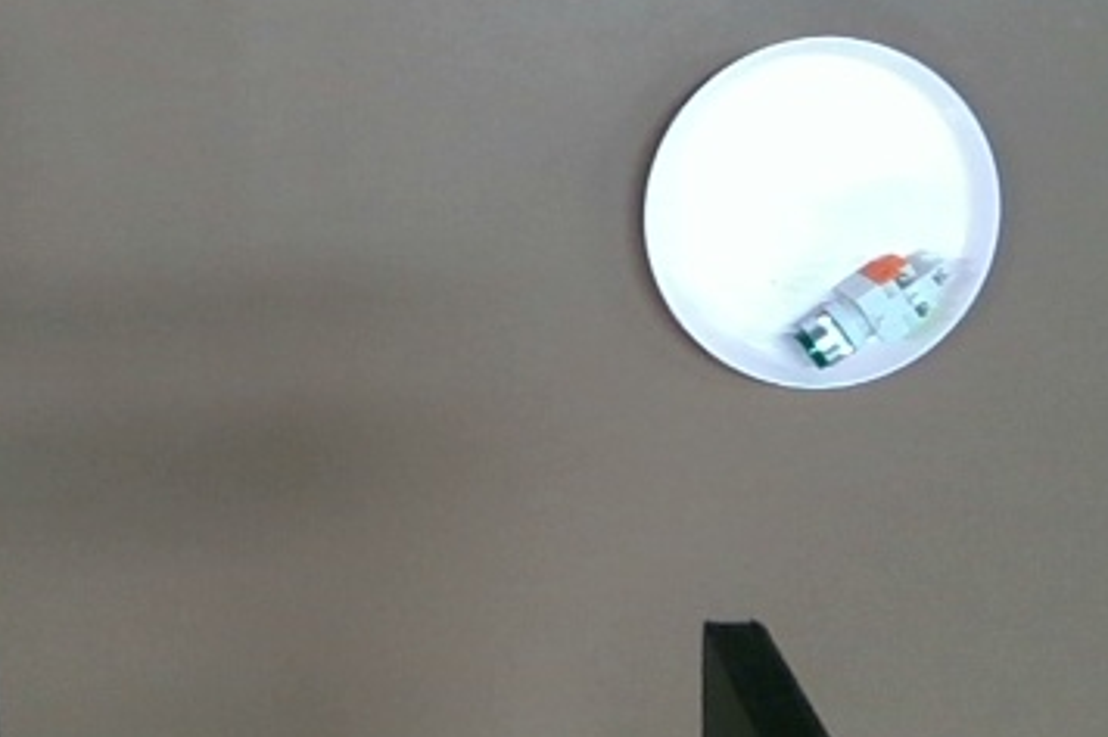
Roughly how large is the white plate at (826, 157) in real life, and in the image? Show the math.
Actual size ≈ 18.5 cm
Opposite edges: (645, 213), (1000, 213)
Size in the image = 1000 − 645 = 355 px
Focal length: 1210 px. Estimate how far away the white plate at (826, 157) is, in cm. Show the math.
Depth = focal length × actual size / size in the image = 1210 × 18.5 / 355 = 63.1 cm
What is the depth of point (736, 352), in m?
0.641
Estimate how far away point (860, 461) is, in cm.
65.7
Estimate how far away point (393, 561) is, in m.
0.670
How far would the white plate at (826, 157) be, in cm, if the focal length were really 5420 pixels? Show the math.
Depth = focal length × actual size / size in the image = 5420 × 18.5 / 355 = 282.5 cm
